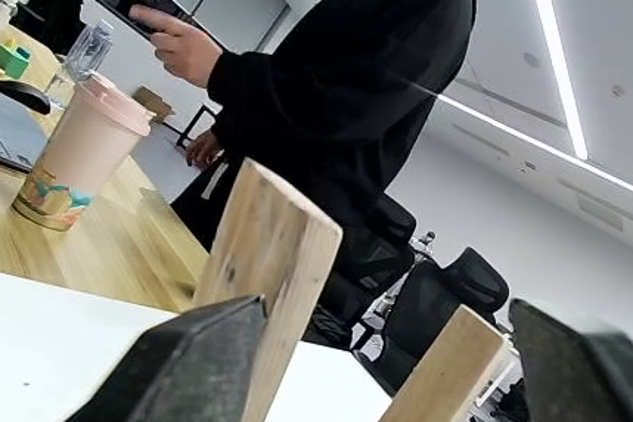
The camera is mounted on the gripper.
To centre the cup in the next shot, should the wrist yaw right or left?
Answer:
left
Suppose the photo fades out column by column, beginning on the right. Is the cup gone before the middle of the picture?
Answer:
no
